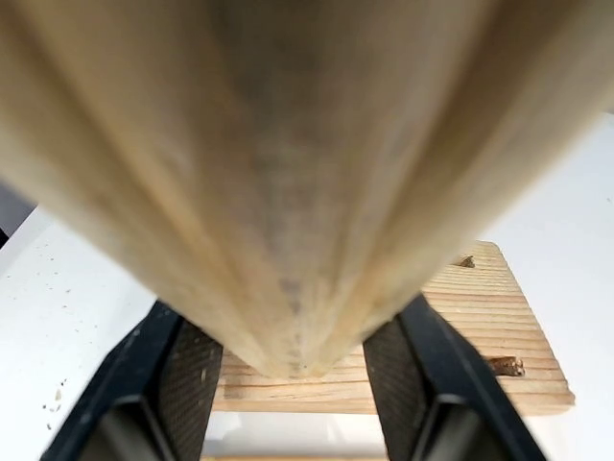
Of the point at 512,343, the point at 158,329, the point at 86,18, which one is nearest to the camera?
the point at 86,18

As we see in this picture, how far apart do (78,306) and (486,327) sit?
0.25 m

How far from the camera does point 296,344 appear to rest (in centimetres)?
7.2

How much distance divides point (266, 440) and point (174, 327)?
12.9cm

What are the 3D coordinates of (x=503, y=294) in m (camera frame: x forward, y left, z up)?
(0.172, -0.118, -0.028)

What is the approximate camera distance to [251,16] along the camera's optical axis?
0.03 meters

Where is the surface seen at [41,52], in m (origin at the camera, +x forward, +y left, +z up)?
(0.035, 0.032, 0.024)

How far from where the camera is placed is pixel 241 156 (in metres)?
0.04

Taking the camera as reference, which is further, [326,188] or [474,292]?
[474,292]

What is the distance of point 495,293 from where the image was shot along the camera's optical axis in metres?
0.17

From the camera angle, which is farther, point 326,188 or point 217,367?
point 217,367

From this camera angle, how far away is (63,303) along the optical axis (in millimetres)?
195

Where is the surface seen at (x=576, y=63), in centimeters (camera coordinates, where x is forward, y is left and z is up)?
(3.9, -3.8, 2.5)

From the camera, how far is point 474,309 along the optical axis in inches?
6.43

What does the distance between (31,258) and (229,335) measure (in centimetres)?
22.7

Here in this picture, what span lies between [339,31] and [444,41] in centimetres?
1.4

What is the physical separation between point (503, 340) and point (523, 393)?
2.5 cm

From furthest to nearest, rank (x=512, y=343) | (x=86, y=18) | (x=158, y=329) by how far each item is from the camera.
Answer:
(x=512, y=343) → (x=158, y=329) → (x=86, y=18)

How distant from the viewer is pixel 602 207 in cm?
31.8

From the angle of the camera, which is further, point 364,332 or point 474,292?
point 474,292

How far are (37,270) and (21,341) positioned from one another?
53 mm

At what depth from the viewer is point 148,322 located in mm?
67

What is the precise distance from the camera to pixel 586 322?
23.0 centimetres
